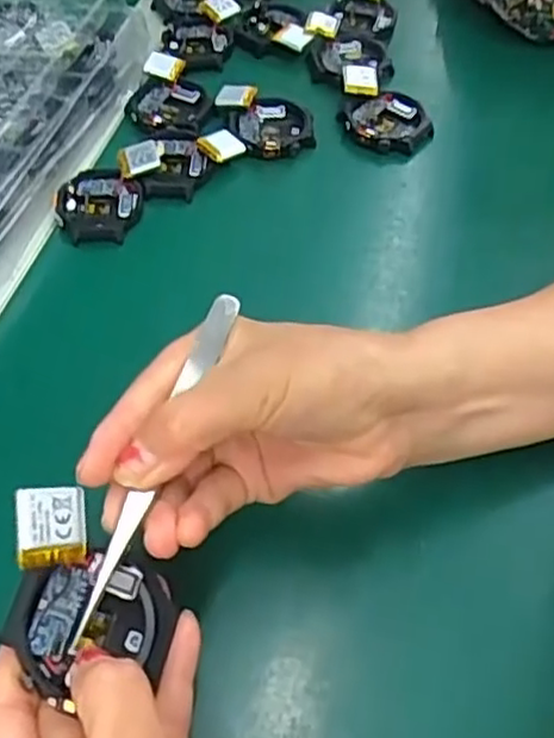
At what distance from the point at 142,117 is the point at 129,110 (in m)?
0.013

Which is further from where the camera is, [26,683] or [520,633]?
[520,633]

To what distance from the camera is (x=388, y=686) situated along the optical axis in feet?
1.016

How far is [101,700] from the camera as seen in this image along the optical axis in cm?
20.6

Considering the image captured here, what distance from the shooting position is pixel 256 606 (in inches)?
12.71

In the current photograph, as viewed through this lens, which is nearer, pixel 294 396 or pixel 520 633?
pixel 294 396

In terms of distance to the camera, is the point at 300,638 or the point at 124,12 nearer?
the point at 300,638

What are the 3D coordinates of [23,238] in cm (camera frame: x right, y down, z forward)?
(-14.2, -7.3, 41.2)

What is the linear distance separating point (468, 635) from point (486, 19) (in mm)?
427

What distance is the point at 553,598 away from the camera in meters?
0.319

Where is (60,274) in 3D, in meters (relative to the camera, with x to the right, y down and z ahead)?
(-0.121, -0.053, 0.414)

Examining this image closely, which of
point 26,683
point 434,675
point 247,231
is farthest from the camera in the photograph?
point 247,231

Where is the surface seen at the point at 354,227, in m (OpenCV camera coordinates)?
(0.044, -0.081, 0.434)

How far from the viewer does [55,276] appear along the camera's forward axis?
1.356 feet

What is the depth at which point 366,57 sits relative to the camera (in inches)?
19.96

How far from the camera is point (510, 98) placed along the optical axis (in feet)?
1.789

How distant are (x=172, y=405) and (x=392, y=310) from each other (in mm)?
184

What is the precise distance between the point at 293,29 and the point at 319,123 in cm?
8.9

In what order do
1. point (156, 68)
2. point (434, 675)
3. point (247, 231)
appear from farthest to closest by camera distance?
point (156, 68), point (247, 231), point (434, 675)

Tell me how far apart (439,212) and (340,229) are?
58mm

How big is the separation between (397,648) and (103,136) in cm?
33.2

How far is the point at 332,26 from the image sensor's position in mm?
516

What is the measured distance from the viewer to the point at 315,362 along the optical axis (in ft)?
0.841
